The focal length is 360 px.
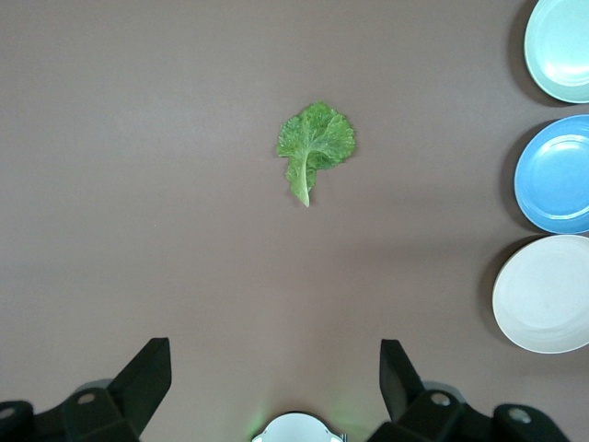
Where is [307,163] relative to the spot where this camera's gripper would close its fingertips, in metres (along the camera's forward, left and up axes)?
(0.449, -0.028, 0.168)

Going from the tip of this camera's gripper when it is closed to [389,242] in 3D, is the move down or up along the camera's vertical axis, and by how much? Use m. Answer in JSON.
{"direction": "up", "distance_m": 0.030}

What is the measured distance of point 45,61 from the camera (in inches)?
23.98

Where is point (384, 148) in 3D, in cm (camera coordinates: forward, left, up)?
(61.7, -15.0, 13.2)

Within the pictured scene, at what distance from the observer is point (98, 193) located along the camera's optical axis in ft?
2.144

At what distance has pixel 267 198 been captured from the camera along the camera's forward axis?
25.34 inches

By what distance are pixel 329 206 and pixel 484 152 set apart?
0.924 ft

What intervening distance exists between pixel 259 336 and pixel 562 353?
58.5cm

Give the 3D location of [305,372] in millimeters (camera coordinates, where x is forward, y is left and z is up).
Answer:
(711, -15, -295)

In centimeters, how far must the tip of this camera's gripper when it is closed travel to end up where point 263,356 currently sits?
58.1

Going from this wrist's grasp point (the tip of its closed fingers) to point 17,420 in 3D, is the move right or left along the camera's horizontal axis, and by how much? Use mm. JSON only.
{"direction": "left", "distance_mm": 64}

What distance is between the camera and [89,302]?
0.698 meters

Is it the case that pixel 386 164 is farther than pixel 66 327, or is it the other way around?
pixel 66 327

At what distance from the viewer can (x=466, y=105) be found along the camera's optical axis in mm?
597

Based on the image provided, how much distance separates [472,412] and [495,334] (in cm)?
67.5

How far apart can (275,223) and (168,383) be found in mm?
509

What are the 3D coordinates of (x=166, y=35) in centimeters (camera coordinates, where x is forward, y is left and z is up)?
(59.3, 22.0, 31.8)

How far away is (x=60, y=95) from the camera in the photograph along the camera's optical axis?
620 mm

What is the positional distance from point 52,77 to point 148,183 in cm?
24.0

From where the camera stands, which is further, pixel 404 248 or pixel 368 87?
pixel 404 248

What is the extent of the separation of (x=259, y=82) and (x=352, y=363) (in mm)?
552

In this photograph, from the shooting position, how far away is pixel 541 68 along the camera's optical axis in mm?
564

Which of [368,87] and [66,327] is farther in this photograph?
[66,327]

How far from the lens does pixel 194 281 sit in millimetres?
681

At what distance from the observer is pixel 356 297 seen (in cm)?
67.5

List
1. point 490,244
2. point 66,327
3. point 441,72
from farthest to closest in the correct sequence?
point 66,327 → point 490,244 → point 441,72

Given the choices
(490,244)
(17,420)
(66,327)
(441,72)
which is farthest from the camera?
(66,327)
